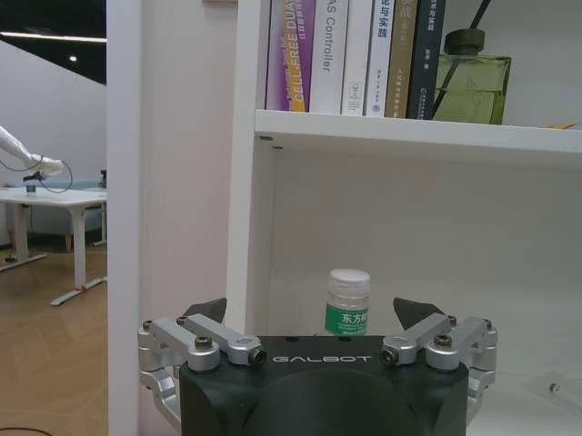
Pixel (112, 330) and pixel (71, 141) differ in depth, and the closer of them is pixel (112, 330).
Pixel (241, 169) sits 30 cm from the camera.
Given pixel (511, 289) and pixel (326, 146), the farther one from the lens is pixel (511, 289).
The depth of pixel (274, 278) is 56 cm.
